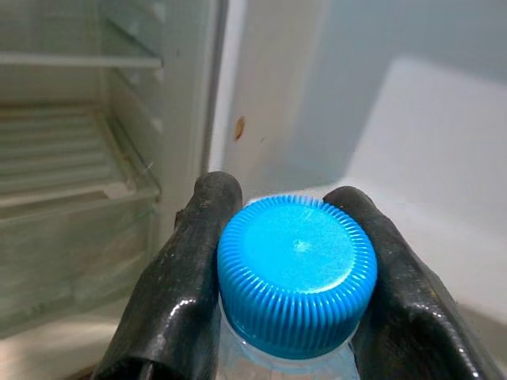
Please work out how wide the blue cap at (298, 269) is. 3.2 centimeters
